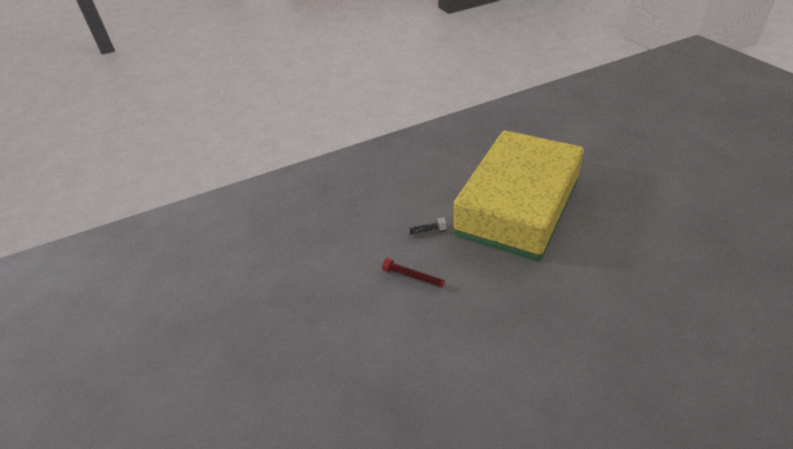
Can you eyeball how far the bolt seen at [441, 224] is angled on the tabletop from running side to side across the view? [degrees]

roughly 12°

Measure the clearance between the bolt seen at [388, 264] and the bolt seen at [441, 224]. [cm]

roughly 3.0 cm

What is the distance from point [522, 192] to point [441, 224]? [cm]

roughly 6.2 cm

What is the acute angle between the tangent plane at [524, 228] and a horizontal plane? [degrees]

roughly 88°

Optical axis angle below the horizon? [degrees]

roughly 42°

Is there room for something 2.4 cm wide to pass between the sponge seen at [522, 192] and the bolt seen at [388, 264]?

yes

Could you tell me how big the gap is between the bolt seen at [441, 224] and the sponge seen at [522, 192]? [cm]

roughly 0.5 cm

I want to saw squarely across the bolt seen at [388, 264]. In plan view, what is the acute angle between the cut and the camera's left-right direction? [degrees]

roughly 59°

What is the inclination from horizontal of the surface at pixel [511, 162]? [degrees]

roughly 0°

